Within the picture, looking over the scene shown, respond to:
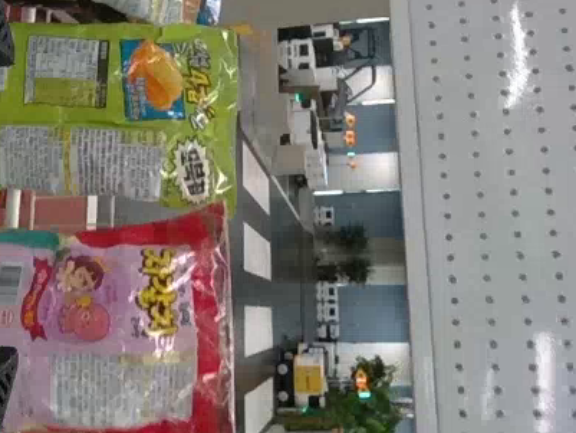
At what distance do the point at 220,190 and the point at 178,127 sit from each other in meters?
0.06

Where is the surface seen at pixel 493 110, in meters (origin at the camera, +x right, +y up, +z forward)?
(0.160, 0.084, 0.455)

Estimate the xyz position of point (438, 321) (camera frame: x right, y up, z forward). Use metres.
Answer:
(0.110, -0.077, 0.430)

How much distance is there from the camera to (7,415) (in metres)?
0.38

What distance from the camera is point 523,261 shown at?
43.2 cm

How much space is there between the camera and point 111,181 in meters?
0.43

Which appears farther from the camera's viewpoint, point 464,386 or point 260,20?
point 260,20

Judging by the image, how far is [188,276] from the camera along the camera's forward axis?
1.354ft

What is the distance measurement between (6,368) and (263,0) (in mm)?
2299

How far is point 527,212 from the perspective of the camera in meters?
0.44

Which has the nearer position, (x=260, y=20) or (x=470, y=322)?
(x=470, y=322)

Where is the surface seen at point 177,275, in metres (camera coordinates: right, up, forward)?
(-0.081, -0.043, 0.408)

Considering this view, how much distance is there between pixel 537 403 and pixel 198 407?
240 millimetres

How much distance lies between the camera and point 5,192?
1.610 feet

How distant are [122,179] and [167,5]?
0.16 metres

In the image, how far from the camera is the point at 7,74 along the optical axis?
0.42 meters

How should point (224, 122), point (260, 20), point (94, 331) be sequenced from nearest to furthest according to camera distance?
point (94, 331), point (224, 122), point (260, 20)

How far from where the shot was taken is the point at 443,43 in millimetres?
467

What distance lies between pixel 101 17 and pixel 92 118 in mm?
104

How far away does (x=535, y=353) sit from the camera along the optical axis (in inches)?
16.52

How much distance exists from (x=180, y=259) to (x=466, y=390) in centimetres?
22.7

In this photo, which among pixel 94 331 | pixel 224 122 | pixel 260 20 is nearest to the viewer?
pixel 94 331

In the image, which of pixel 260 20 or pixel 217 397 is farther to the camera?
pixel 260 20
